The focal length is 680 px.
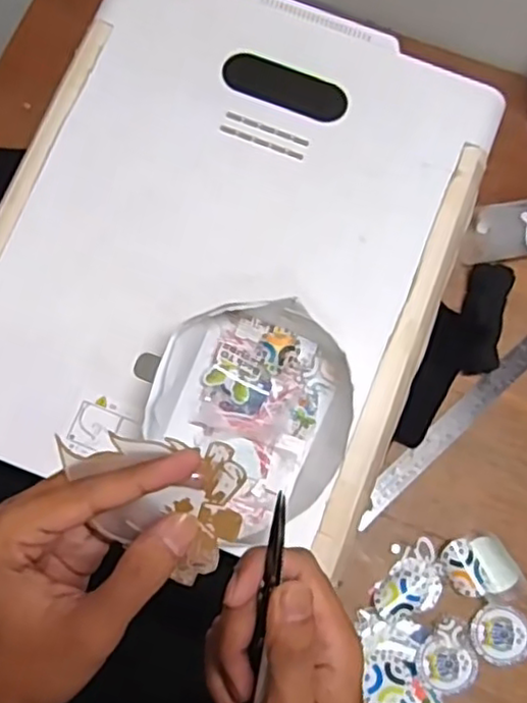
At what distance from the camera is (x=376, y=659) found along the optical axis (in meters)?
0.687

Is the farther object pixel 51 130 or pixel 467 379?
pixel 467 379

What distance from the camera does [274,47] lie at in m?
0.684

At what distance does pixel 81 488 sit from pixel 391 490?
1.714ft

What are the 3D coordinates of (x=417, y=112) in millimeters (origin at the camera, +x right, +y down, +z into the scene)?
(143, -223, 674)

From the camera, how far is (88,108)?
64.8cm

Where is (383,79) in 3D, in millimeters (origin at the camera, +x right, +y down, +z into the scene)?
(112, -256, 681)

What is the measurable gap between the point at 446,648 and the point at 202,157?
0.550 meters

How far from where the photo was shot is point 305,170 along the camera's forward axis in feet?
2.128

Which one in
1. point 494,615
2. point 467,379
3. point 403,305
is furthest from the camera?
point 467,379

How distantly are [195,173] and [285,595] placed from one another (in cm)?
44.7

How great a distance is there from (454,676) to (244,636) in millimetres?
475

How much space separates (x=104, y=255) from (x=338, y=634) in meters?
0.407

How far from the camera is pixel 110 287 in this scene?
59.8 centimetres

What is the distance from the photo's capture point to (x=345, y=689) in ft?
0.997

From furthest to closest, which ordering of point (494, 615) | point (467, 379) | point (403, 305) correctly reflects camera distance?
point (467, 379)
point (494, 615)
point (403, 305)

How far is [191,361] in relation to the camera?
0.571 metres

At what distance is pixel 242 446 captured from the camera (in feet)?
1.846

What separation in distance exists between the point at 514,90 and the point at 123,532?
0.889 metres

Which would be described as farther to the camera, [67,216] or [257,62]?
[257,62]

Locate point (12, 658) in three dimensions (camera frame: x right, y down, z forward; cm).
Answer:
(-10.4, 12.8, 26.7)

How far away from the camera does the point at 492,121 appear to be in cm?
68.8
